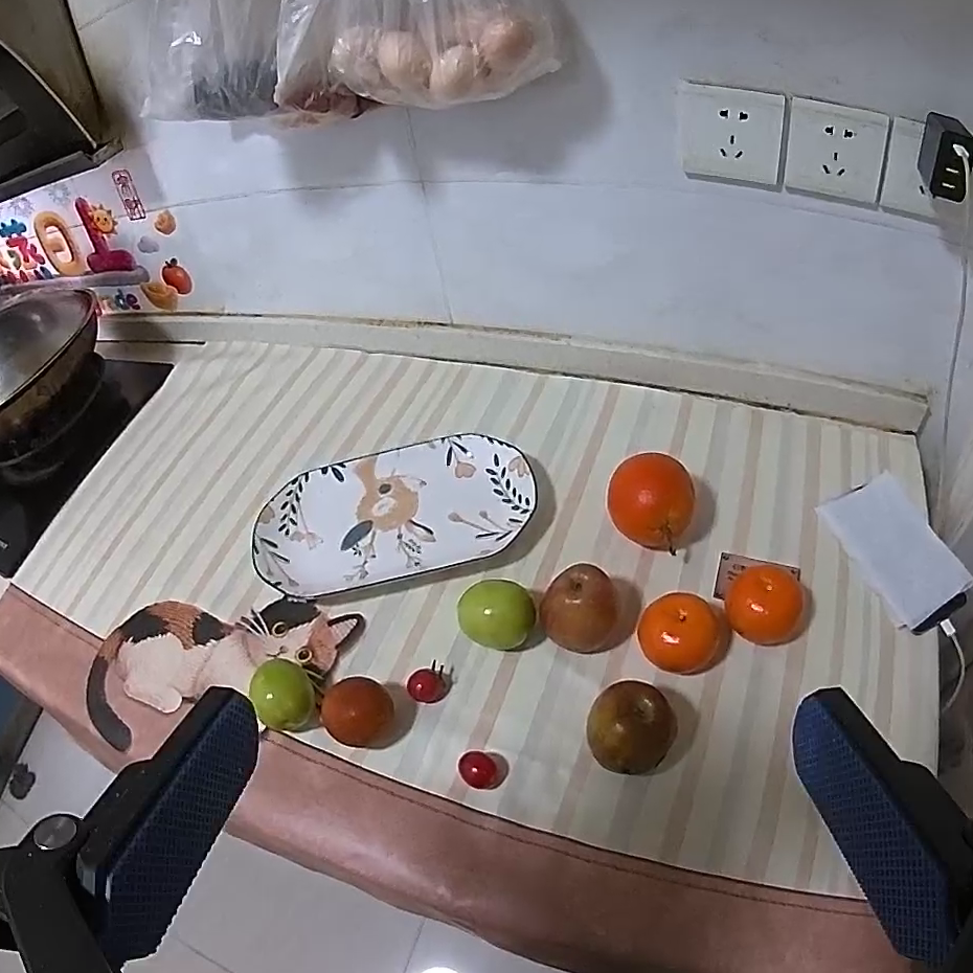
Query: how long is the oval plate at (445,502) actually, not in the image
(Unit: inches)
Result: 10.9 in
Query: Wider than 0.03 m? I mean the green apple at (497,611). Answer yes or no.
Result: yes
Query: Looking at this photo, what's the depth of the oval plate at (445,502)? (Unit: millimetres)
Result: 614 mm
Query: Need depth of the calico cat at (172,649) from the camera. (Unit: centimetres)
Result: 54.1 cm
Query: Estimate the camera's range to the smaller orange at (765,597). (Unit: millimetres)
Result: 474 mm
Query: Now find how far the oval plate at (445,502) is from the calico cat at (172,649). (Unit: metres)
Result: 0.305 m
